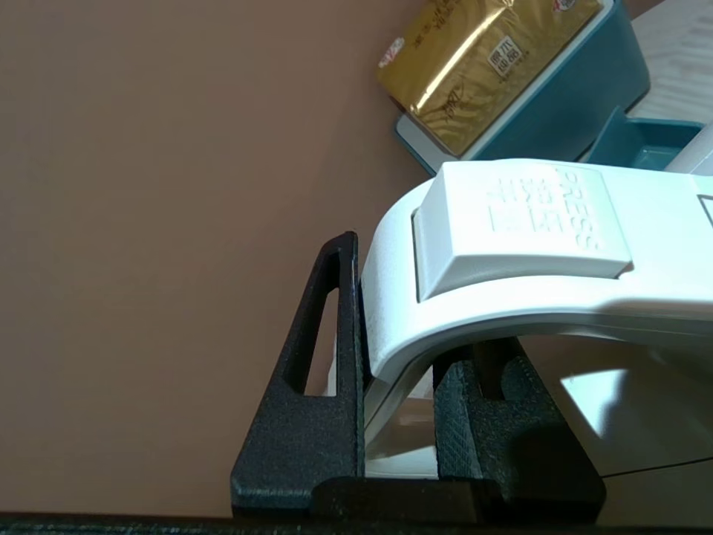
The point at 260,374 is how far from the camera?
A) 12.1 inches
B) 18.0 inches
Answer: B
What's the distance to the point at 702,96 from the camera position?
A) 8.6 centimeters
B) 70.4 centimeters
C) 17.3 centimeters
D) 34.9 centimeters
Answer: D
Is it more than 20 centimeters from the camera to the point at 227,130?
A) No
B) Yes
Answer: B
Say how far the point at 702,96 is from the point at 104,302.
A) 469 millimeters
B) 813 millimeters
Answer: A
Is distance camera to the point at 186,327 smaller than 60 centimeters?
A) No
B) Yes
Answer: B
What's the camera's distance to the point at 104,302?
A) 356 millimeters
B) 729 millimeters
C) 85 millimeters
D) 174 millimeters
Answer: A
